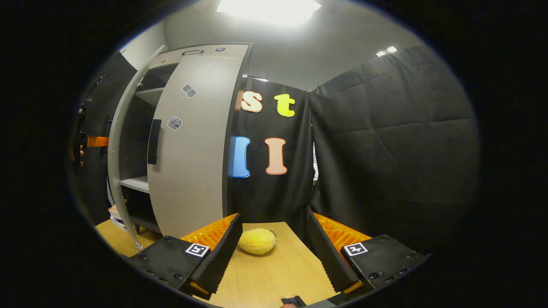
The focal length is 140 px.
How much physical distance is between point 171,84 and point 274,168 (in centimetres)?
87.3

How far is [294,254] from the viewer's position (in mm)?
533

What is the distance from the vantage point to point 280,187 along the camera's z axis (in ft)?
3.36

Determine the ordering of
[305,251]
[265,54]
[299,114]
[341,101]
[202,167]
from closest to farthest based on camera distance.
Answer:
[202,167]
[305,251]
[341,101]
[299,114]
[265,54]

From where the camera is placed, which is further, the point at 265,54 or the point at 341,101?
the point at 265,54

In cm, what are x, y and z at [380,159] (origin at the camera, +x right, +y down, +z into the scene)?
(55.8, 1.4, 56.4)

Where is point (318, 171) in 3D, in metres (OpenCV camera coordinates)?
(0.342, 0.128, 1.029)

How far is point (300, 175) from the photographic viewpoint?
1.07 metres

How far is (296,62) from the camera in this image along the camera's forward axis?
146.7cm

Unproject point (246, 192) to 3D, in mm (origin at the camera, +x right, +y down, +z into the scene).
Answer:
(-200, 285, 928)

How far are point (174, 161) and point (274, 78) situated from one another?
155.9 centimetres

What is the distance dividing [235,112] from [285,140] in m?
0.66

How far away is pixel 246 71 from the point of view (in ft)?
1.60

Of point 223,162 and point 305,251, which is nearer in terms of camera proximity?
point 223,162

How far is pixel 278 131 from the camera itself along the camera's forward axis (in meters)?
1.04

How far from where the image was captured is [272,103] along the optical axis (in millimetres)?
1050

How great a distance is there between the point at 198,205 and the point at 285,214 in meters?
0.83

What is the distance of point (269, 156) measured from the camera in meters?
1.00

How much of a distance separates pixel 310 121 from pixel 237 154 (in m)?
0.70

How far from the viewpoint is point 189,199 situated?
1.152 ft

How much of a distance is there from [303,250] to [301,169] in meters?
0.68

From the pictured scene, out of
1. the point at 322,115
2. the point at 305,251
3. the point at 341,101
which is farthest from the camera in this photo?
the point at 322,115

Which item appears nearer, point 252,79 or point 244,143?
point 244,143
